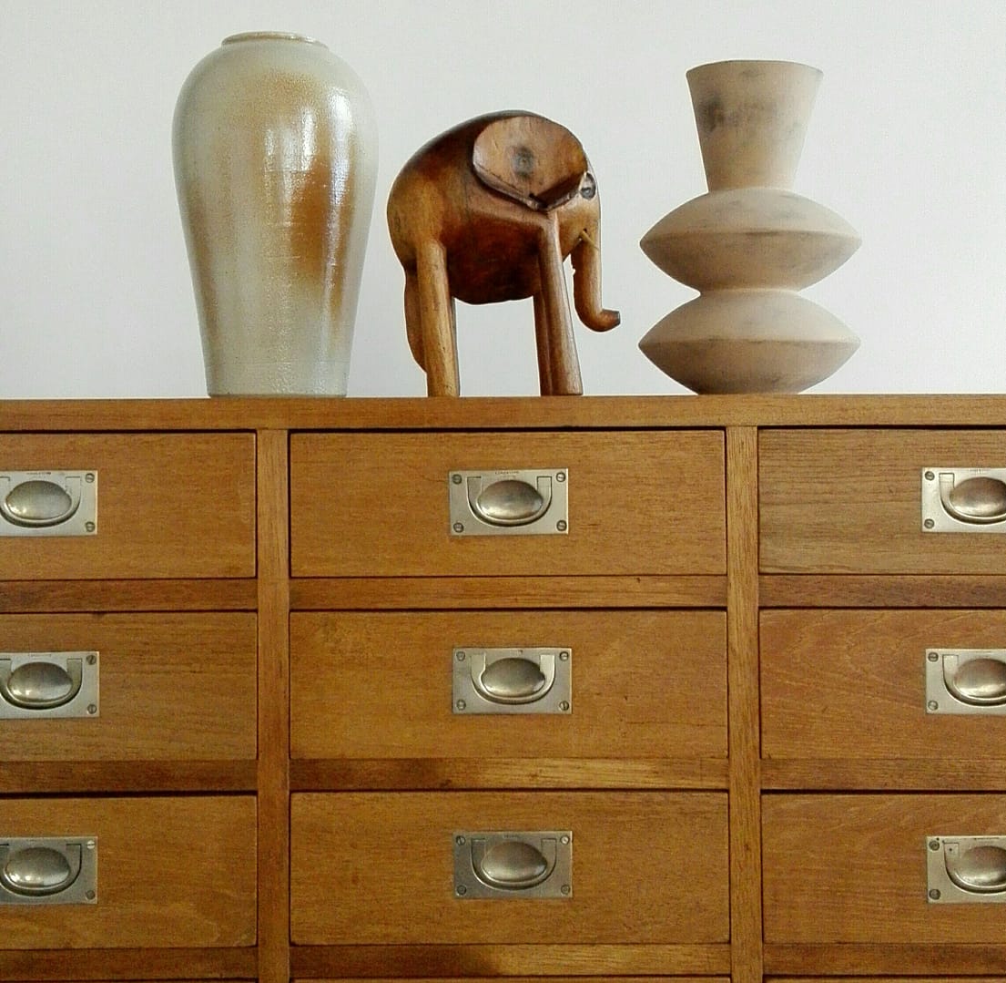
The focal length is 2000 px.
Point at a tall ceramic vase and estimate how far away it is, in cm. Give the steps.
Position in the image: (276, 210)
Endpoints: (269, 32), (279, 392)
Span in the image = √((279 - 269)² + (392 - 32)²) = 360 px
Physical span ≈ 29.2 cm
Distance from the camera = focal length × physical span / span in the image = 2000 × 29.2 / 360 = 162.2 cm
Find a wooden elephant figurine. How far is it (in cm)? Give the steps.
Position in the image: (498, 239)
Endpoints: (494, 114), (543, 394)
Span in the image = √((543 - 494)² + (394 - 114)²) = 284 px
Physical span ≈ 23.2 cm
Distance from the camera = focal length × physical span / span in the image = 2000 × 23.2 / 284 = 163.4 cm
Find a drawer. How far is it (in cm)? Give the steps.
Position in the image: (597, 488)
Endpoints: (293, 504), (721, 504)
Span in the image = 721 - 293 = 428 px
Physical span ≈ 32.8 cm
Distance from the camera = focal length × physical span / span in the image = 2000 × 32.8 / 428 = 153.3 cm
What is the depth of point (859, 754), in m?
1.529
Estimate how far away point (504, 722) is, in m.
1.530
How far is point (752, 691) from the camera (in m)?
1.528
